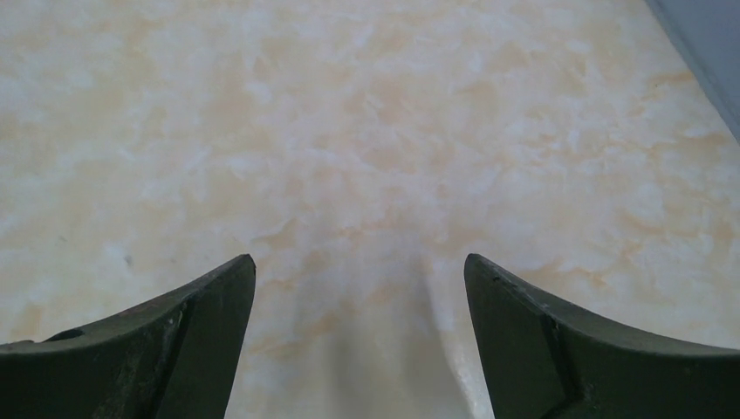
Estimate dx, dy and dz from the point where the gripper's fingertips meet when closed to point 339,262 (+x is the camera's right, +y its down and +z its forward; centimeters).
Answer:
(-1.3, 0.7, 6.0)

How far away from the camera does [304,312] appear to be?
0.653 ft

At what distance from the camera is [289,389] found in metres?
0.18

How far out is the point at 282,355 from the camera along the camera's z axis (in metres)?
0.19

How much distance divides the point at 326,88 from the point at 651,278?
0.23 m

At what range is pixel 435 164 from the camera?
0.23 meters

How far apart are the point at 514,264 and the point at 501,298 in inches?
4.15

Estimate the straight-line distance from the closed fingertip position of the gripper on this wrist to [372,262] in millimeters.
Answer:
61

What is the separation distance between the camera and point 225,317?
0.380 ft

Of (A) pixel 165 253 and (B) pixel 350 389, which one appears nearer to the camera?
(B) pixel 350 389

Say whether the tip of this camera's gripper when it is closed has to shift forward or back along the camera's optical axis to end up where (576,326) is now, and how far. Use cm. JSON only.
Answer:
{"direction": "back", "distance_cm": 6.7}

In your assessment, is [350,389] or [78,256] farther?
[78,256]

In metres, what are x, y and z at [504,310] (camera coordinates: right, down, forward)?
(0.039, 0.028, 0.108)

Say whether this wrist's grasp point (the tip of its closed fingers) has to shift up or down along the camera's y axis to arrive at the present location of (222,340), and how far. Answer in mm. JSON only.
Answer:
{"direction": "down", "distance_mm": 18}

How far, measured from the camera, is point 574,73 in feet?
0.85

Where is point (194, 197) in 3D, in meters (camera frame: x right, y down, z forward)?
(-0.106, -0.009, 0.227)

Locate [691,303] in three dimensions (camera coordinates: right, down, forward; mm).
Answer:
(170, 48, 197)

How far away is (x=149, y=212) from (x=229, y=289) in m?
0.14

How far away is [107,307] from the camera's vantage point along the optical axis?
20.1 cm

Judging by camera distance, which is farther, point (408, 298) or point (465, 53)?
point (465, 53)

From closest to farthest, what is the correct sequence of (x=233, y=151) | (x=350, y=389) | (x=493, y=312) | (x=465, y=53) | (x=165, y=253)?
(x=493, y=312) < (x=350, y=389) < (x=165, y=253) < (x=233, y=151) < (x=465, y=53)

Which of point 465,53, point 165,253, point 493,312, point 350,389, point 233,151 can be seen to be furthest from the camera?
point 465,53

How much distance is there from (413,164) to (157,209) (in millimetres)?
156

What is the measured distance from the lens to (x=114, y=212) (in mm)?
224

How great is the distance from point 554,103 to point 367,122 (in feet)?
0.41

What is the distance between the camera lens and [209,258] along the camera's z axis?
0.694 feet

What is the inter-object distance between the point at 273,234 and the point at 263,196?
25 mm
